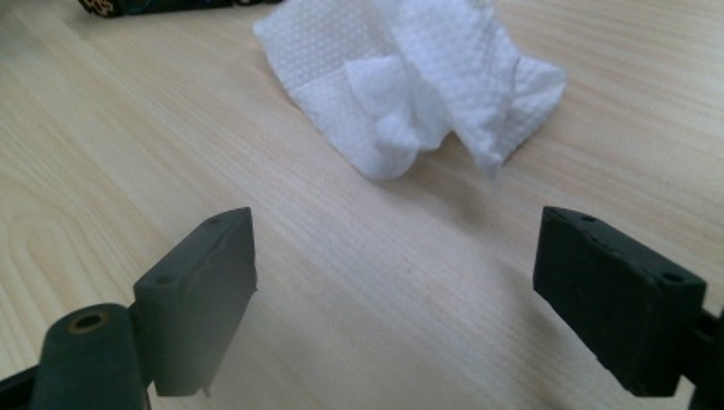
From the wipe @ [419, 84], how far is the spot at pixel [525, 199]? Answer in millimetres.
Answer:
53
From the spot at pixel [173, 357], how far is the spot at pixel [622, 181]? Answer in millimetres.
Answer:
141
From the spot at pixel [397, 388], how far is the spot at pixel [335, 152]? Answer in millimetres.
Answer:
88
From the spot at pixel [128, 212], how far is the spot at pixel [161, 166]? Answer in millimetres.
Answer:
24
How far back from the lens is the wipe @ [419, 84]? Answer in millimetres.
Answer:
123
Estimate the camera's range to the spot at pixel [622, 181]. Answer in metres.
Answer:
0.126
